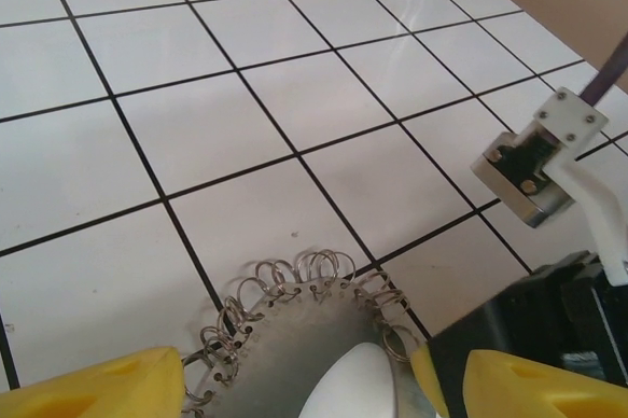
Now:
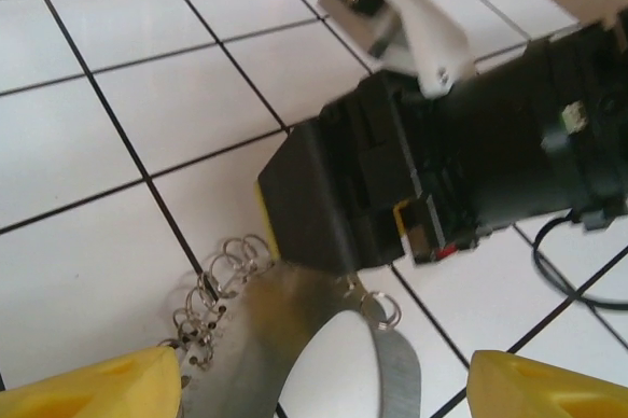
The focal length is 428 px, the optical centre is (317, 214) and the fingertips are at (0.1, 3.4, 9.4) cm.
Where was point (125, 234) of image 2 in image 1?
[143, 252]
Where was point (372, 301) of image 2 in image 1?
[392, 334]
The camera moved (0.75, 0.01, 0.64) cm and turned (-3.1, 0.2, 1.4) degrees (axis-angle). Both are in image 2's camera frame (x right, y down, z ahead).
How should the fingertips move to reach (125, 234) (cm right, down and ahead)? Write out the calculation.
Match in image 1: (143, 252)
Lens distortion: small
Without the rotation = (143, 252) rotated by (3.1, -0.2, -1.4) degrees = (143, 233)
Disparity in x = 143 - 125 = 18 px
Pixels from centre = 143 - 317 = -174 px
Depth = (focal length * move right - pixels from centre * move ahead) / disparity = (428 * 0.75 - (-174) * 0.64) / 18 = (321 - (-111.36)) / 18 = 432.36 / 18 = 24.0 cm
Right of the camera = (x - centre x) * depth / focal length = (125 - 317) * 24.0 / 428 = -10.8 cm
Down from the camera = (y - centre y) * depth / focal length = (234 - 214) * 24.0 / 428 = 1.1 cm
From the fingertips = (right, down, depth) - fingertips = (-10.8, 1.1, 24.0) - (0.1, 3.4, 9.4) = (-10.9, -2.3, 14.6) cm
Would closing now pinch that exact spot? no
